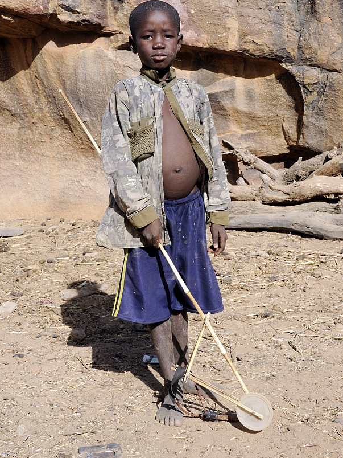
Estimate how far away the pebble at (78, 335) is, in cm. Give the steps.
Edge pixels: (69, 335), (86, 335)
Physical span ≈ 10.4 cm
Span in the image = 86 - 69 = 17 px
Focal length ≈ 540 px
Depth = focal length * physical span / span in the image = 540 * 10.4 / 17 = 330.4 cm
